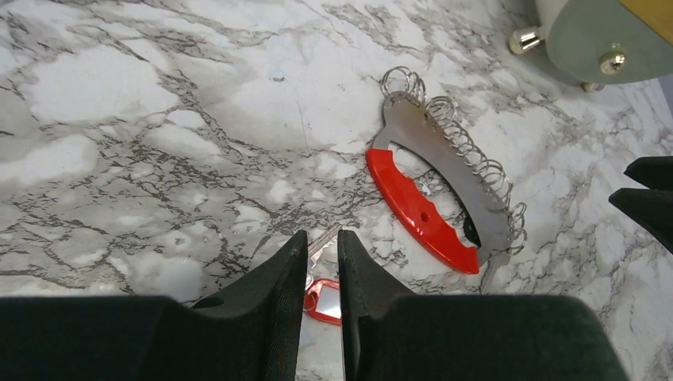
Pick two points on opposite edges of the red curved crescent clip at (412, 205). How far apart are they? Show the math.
Real size ≈ 11.2 cm
Edges: (366, 152), (471, 273)
Size in pixels = √((471 - 366)² + (273 - 152)²) = 160 px
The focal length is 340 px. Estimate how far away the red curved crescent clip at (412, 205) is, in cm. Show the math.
Distance = focal length × real size / size in pixels = 340 × 11.2 / 160 = 23.8 cm
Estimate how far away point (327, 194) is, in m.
0.207
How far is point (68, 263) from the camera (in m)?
0.138
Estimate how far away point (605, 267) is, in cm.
35.0
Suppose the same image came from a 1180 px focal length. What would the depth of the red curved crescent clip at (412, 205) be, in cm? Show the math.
Distance = focal length × real size / size in pixels = 1180 × 11.2 / 160 = 82.6 cm
